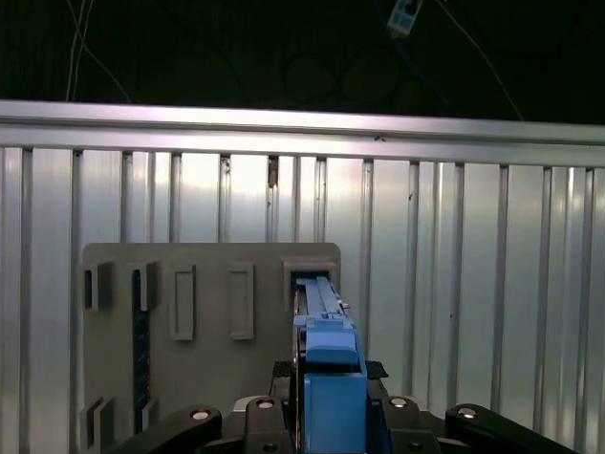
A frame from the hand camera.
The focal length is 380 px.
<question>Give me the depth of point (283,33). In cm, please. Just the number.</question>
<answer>114.4</answer>
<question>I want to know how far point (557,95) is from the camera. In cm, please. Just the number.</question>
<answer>121.1</answer>
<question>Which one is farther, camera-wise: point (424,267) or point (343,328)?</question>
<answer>point (424,267)</answer>
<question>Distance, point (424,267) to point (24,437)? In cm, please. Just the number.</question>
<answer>36.3</answer>
